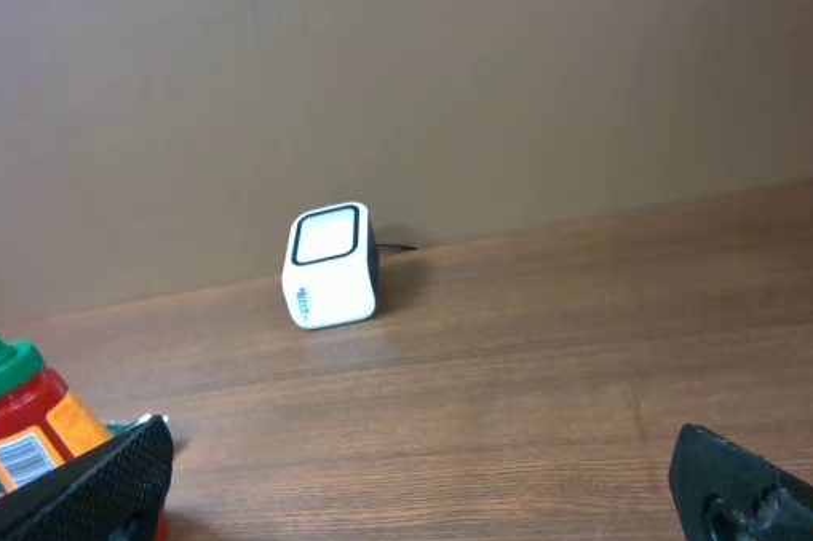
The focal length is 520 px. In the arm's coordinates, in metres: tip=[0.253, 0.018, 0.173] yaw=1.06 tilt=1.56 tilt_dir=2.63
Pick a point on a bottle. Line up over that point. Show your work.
Bottle: pixel (31, 422)
Where the gripper would land: below the image
Gap right in the image ≈ -0.223 m
Gap up in the image ≈ 0.130 m
Image right, in the arm's axes = (cos(yaw), sin(yaw)) = (cos(1.06), sin(1.06)) = (0.489, 0.872)
Image up, in the arm's axes = (-sin(yaw), cos(yaw)) = (-0.872, 0.489)
Move = gap right * image right + gap up * image up = -0.223 * (0.489, 0.872) + 0.130 * (-0.872, 0.489) = (-0.222, -0.131) m
Goal = tip + move = (0.253, 0.018) + (-0.222, -0.131) = (0.031, -0.113) m
Length of the move = sqrt((-0.222)^2 + (-0.131)^2) = 0.258 m
Lined up before the move (within 0.02 m)? 0.258 >= 0.02, so no
